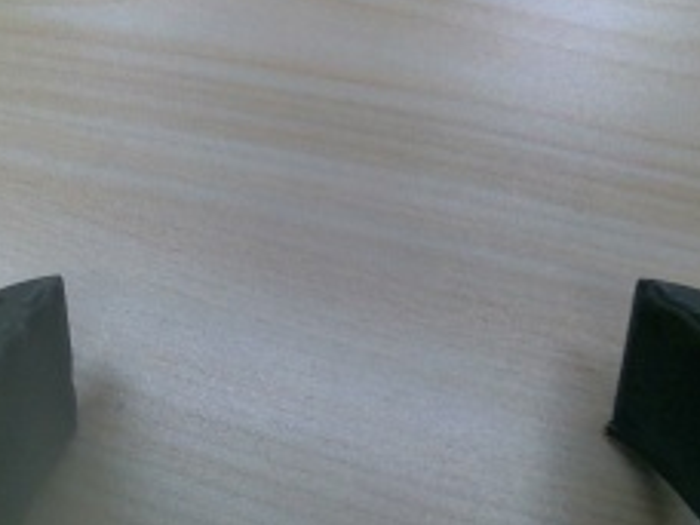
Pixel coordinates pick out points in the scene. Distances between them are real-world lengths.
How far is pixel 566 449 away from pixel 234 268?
61mm

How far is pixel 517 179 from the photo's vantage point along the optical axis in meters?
0.130

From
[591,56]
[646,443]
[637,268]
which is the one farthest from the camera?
[591,56]

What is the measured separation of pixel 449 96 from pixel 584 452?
73mm

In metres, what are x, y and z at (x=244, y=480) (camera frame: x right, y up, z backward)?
(-0.016, -0.032, -0.098)

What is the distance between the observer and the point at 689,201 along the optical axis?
13.1 cm

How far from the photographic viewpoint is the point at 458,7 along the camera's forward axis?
0.496 ft

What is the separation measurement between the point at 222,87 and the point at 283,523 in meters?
0.085

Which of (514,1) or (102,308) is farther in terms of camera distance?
(514,1)

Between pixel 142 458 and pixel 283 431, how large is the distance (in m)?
0.022

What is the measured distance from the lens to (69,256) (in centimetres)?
11.3

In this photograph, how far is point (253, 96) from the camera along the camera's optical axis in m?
0.134

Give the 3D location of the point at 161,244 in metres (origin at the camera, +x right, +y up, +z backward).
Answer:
(-0.034, 0.003, -0.116)

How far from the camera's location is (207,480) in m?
0.097

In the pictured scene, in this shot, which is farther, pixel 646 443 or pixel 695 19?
pixel 695 19

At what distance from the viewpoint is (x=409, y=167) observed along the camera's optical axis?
0.129 m

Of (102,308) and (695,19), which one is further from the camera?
(695,19)

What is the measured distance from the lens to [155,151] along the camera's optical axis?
0.125m

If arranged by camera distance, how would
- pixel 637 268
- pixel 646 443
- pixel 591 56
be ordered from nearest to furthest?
pixel 646 443 → pixel 637 268 → pixel 591 56

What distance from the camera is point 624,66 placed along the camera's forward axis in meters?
0.146

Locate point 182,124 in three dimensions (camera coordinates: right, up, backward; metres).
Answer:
(-0.033, 0.027, -0.129)

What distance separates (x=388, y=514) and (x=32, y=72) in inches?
4.32

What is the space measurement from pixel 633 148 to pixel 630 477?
64 mm
